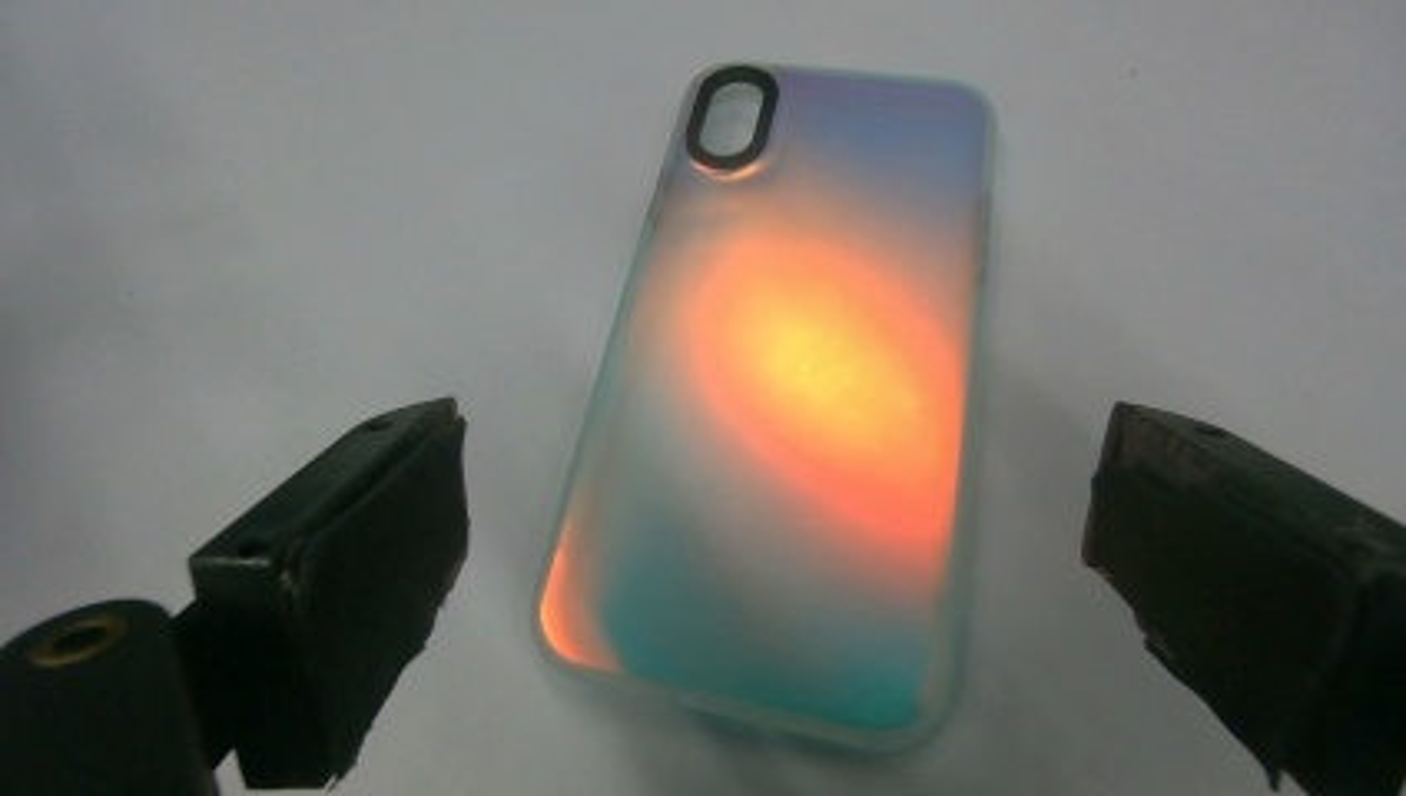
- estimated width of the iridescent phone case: 7 cm.
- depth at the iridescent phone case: 13 cm.
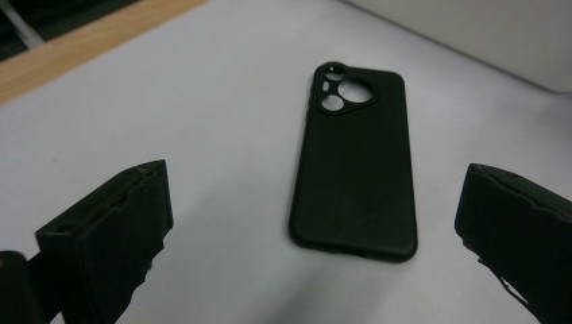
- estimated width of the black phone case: 8 cm.
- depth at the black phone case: 18 cm.
